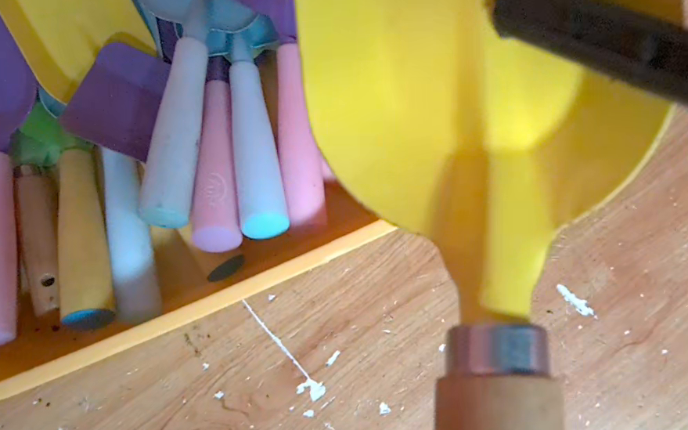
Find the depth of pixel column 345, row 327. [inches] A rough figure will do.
Looks like 13in.

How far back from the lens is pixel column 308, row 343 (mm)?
About 330mm from the camera.

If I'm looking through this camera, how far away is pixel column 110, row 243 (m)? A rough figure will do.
0.32m, roughly.

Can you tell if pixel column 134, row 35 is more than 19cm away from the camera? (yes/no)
Yes.

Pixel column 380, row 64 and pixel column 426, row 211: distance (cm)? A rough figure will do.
They're about 3cm apart.

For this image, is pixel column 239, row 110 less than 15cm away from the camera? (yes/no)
No.

